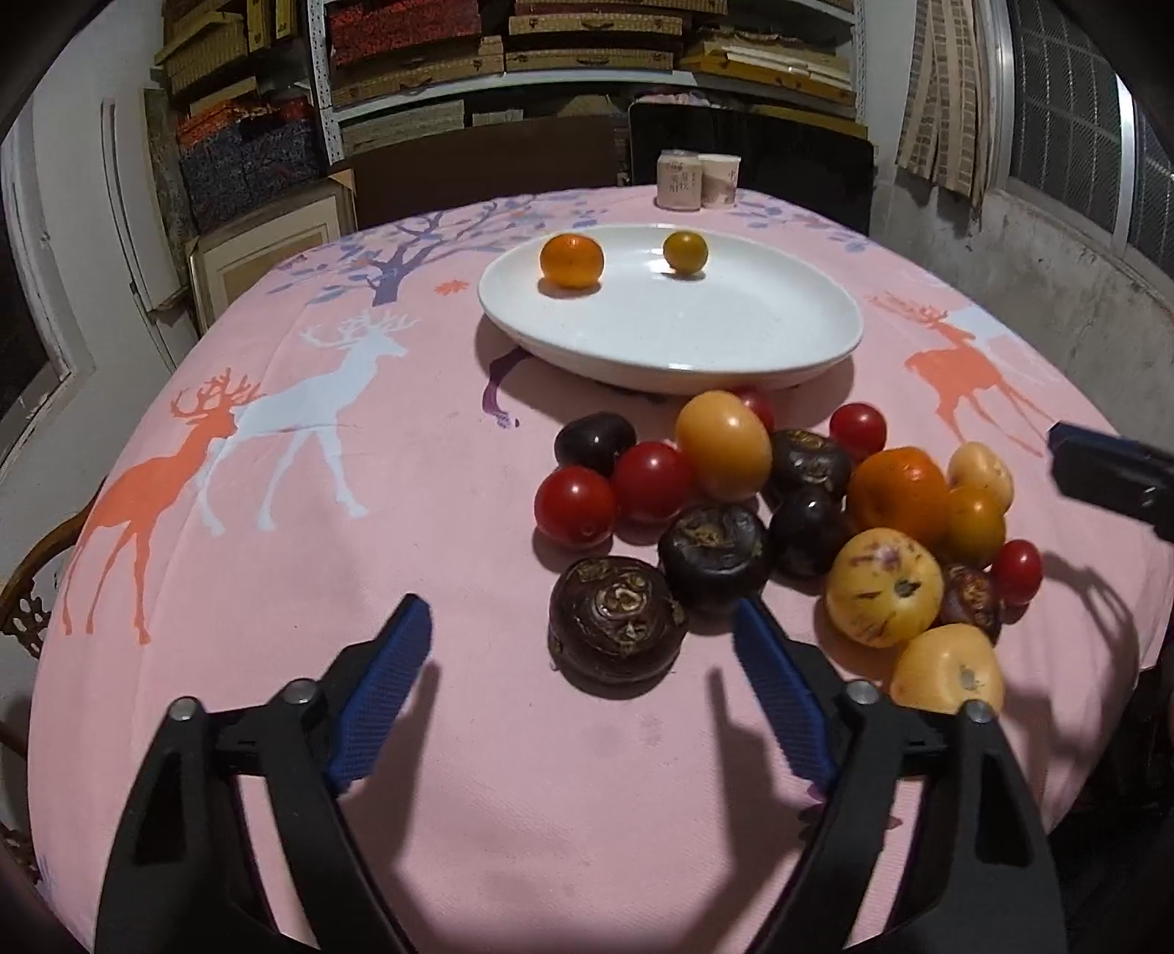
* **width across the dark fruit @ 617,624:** 4.1 cm
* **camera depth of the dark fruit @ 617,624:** 12.5 cm
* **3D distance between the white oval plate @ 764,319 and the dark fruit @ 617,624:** 25.5 cm
